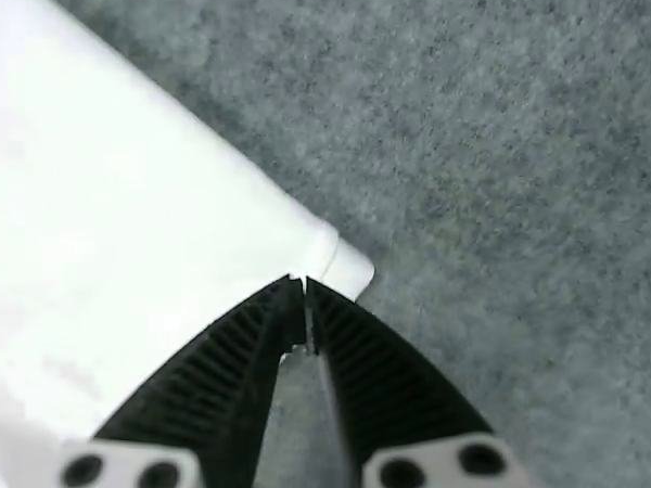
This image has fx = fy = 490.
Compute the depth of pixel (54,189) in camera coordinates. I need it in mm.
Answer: about 164 mm
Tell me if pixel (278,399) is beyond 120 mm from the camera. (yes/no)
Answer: yes
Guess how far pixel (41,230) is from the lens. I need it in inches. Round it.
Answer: about 7 in
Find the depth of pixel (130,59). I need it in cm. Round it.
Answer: about 16 cm
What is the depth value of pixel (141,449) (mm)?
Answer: about 77 mm
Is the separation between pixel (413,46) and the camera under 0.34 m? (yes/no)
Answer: yes
